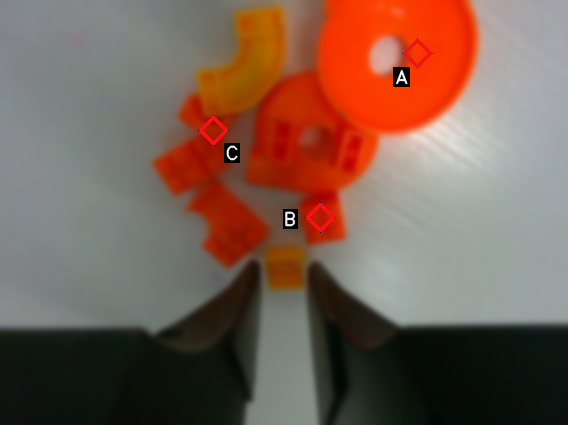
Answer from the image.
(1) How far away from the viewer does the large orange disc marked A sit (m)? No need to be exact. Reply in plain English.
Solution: The distance from the camera to the large orange disc marked A is 0.11 m.
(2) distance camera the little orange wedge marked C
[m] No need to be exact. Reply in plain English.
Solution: As far as I can tell, the little orange wedge marked C is 0.12 m from the camera.
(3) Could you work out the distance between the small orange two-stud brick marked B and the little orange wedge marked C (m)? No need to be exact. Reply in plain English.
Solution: Measured point to point, the small orange two-stud brick marked B and the little orange wedge marked C are 0.05 m apart.
